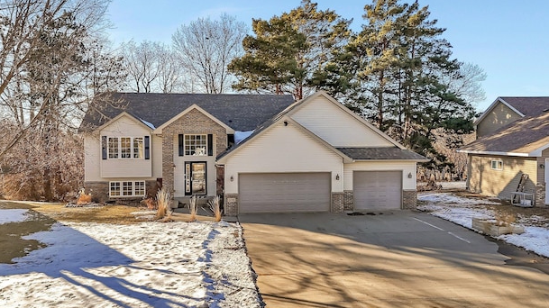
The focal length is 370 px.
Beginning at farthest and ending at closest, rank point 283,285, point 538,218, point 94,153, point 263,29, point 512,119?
point 263,29
point 512,119
point 94,153
point 538,218
point 283,285

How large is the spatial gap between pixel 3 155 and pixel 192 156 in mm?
10149

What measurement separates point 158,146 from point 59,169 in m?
7.66

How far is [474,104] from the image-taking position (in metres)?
31.0

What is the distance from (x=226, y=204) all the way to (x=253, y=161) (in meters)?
2.20

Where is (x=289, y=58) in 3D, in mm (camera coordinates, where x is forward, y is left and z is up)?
(28965, -1182, 7441)

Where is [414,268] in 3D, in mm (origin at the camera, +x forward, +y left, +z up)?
(9154, -3403, -2800)

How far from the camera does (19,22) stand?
379 inches

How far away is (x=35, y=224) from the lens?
44.3 ft

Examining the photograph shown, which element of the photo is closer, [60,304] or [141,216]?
[60,304]

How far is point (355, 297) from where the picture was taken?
735 cm

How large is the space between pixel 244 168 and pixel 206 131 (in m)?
4.29

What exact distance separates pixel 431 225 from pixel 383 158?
4.14 meters

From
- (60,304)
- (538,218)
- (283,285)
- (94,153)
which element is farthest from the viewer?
(94,153)

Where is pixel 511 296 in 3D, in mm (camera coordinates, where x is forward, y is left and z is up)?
(7469, -4698, -2832)

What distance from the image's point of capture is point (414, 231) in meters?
13.0

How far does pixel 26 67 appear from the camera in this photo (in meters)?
11.4

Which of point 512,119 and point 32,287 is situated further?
point 512,119

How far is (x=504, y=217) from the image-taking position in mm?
14306

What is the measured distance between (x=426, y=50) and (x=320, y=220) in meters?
21.3

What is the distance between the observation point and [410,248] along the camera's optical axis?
11.0 m

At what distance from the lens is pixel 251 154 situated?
53.5 ft

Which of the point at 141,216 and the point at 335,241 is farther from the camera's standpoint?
the point at 141,216
